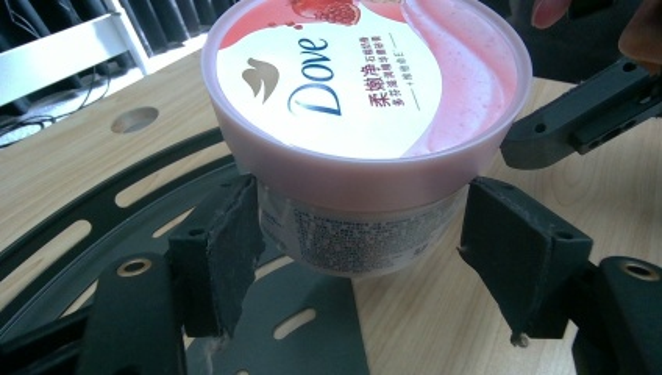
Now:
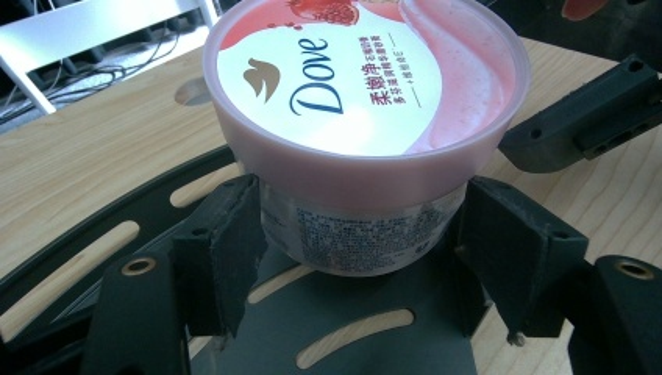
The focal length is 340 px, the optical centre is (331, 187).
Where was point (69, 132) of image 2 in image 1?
[12, 168]
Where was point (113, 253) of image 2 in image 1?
[70, 250]
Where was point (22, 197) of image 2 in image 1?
out of view
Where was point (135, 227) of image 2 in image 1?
[87, 225]
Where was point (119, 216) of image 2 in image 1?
[72, 216]
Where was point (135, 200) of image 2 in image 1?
[86, 201]
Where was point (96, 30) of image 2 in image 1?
[19, 81]
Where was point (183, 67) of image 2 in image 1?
[116, 103]
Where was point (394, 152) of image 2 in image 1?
moved
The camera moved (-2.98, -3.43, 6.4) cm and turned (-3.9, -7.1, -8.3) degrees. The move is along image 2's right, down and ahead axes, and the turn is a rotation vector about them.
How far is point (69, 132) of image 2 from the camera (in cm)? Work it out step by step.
In image 1: (12, 168)
Lens distortion: small
Without the rotation = (12, 168) rotated by (3.9, 7.1, 8.3) degrees = (87, 109)
Shift in y = 109 - 132 = -23 px
Pixels from centre = 109 - 187 = -78 px
Depth = (focal length * move down - pixels from centre * move ahead) / shift = (340 * (-3.43) - (-78) * 6.4) / (-23) = (-1166.2 - (-499.2)) / (-23) = -667 / (-23) = 29.0 cm
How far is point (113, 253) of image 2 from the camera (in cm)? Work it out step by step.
In image 1: (70, 250)
Lens distortion: small
Without the rotation = (70, 250) rotated by (3.9, 7.1, 8.3) degrees = (129, 190)
Shift in y = 190 - 253 = -63 px
Pixels from centre = 190 - 187 = 3 px
Depth = (focal length * move down - pixels from centre * move ahead) / shift = (340 * (-3.43) - 3 * 6.4) / (-63) = (-1166.2 - 19.2) / (-63) = -1185.4 / (-63) = 18.8 cm
